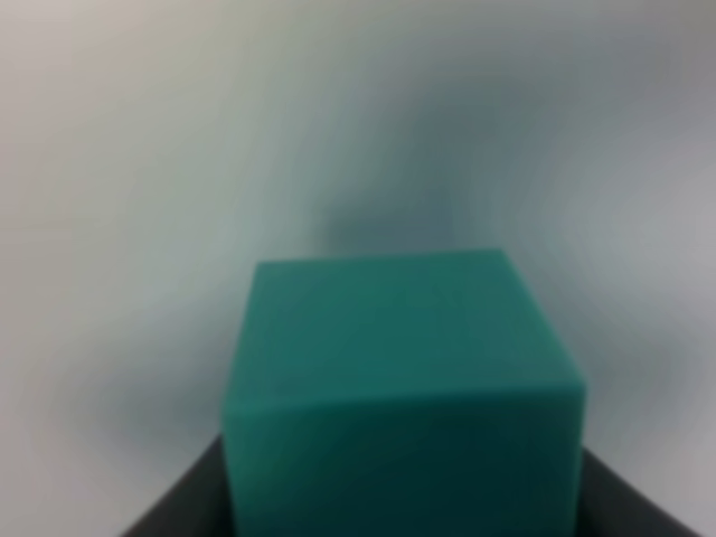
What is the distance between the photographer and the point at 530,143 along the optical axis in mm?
168

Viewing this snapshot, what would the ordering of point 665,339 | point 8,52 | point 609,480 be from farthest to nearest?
1. point 665,339
2. point 8,52
3. point 609,480

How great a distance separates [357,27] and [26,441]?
0.131 meters

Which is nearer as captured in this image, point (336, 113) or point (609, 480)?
point (609, 480)

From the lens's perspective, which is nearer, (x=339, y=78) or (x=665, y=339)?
(x=339, y=78)

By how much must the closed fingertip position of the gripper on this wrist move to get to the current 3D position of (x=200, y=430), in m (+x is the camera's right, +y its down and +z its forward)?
(-0.045, 0.013, 0.062)

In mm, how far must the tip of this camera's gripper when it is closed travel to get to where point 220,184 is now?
72

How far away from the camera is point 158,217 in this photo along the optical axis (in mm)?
159

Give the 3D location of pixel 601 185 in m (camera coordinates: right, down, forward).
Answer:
(0.062, -0.022, 0.177)

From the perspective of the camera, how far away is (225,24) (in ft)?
0.476

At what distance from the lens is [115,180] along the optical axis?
154mm

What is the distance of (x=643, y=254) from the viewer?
0.187 metres

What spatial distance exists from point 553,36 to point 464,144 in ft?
0.103

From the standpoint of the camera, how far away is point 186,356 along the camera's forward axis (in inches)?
6.85

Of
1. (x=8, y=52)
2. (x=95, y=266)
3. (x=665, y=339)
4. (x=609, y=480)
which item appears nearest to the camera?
(x=609, y=480)

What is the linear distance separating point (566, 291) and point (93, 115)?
0.414 feet

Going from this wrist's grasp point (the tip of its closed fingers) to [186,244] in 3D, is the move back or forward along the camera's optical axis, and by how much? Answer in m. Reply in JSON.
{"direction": "forward", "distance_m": 0.042}

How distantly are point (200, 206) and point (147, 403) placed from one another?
2.18 inches

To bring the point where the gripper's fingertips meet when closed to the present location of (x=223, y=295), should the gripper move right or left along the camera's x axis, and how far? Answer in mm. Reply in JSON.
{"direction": "left", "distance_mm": 36}

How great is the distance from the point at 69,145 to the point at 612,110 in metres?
0.127

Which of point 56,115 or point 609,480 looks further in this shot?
point 56,115

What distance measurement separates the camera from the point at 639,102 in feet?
0.557

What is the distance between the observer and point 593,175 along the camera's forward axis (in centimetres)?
17.5

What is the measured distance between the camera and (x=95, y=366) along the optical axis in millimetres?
171

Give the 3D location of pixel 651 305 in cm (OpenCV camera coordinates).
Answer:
(8.2, 1.0, 19.4)

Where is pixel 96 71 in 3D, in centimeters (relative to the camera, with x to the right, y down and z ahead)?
(-5.5, -4.2, 14.5)
